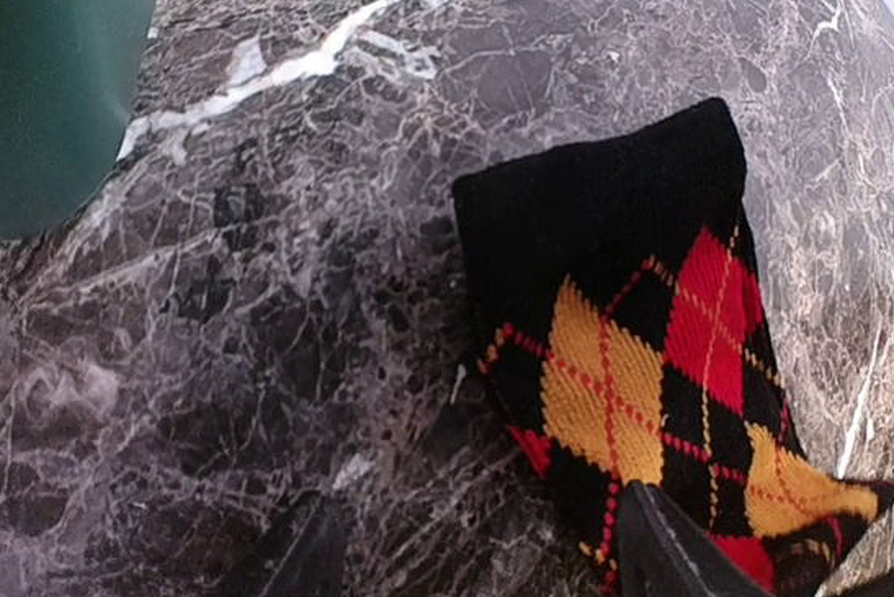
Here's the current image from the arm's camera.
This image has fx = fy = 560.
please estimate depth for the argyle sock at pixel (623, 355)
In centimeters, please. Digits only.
12.2
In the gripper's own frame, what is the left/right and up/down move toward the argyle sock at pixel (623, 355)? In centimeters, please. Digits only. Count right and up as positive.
(3.3, 0.9)
